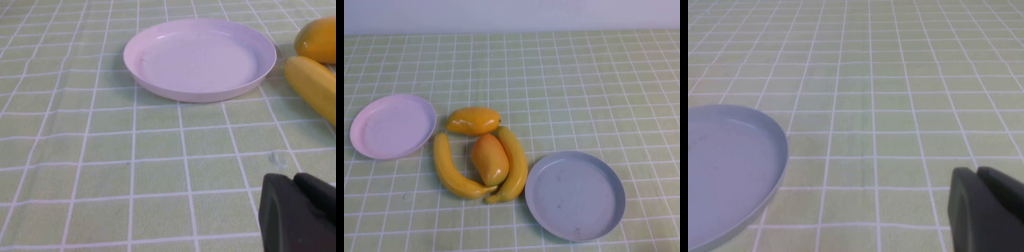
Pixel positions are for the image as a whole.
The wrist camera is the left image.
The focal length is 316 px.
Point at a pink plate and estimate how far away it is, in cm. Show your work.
Pixel: (199, 57)
Endpoints: (123, 60), (275, 60)
Apparent size = 275 - 123 = 152 px
True size ≈ 18.2 cm
Depth = focal length * true size / apparent size = 316 * 18.2 / 152 = 37.8 cm
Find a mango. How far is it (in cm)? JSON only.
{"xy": [318, 40], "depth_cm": 36.7}
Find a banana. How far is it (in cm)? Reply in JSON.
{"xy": [314, 83], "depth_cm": 31.8}
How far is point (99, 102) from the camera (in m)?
0.362
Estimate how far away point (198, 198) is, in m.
0.257
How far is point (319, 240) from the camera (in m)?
0.070
